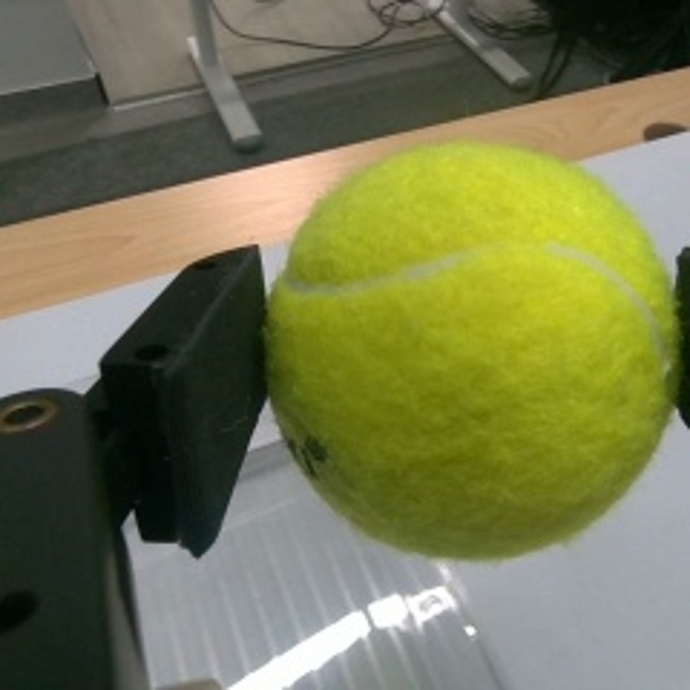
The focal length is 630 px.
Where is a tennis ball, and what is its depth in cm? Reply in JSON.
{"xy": [472, 329], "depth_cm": 6.7}
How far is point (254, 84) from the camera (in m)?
1.74
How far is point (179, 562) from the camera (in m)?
0.24
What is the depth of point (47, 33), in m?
1.57
